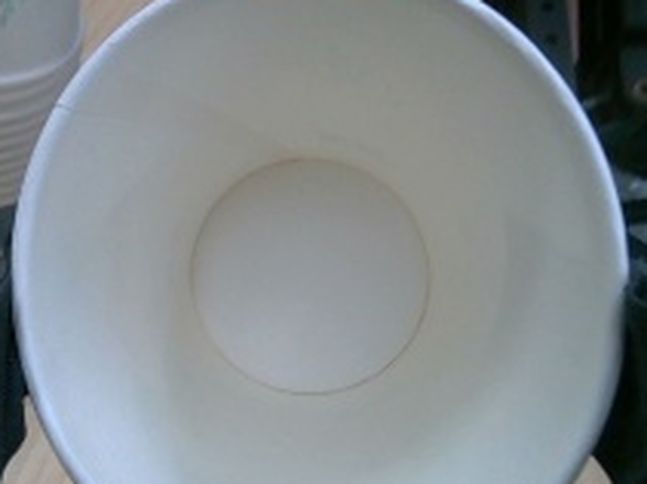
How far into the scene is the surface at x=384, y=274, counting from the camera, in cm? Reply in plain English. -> Close to 11.8 centimetres.
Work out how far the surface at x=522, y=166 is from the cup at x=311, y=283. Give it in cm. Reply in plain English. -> roughly 4.2 centimetres
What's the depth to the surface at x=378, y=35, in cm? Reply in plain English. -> Approximately 9.0 centimetres.
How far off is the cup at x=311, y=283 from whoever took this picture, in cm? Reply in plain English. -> Estimated at 11.9 centimetres.
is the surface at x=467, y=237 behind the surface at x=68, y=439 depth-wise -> Yes
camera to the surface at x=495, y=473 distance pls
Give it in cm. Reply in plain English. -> Looks like 8.7 centimetres.
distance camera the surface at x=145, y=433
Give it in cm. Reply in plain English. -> I'd estimate 8.7 centimetres.
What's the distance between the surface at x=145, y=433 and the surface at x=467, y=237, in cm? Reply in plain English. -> roughly 5.5 centimetres
